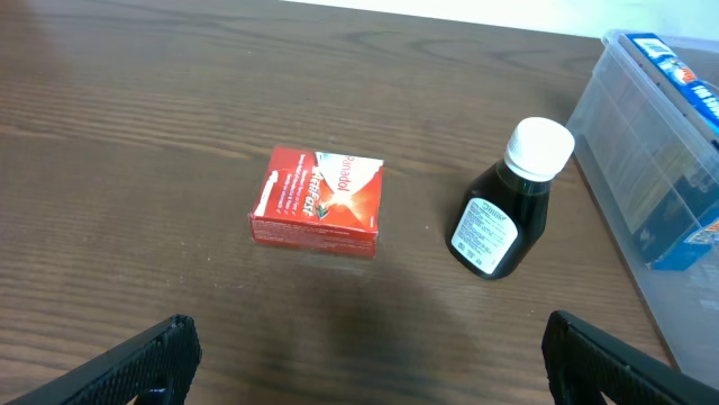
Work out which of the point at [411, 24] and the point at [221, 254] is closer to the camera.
point at [221, 254]
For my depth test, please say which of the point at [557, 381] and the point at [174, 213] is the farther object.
point at [174, 213]
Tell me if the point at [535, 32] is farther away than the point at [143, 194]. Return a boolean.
True
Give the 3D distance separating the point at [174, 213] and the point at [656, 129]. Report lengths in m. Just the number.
0.363
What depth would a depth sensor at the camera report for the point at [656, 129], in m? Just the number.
0.267
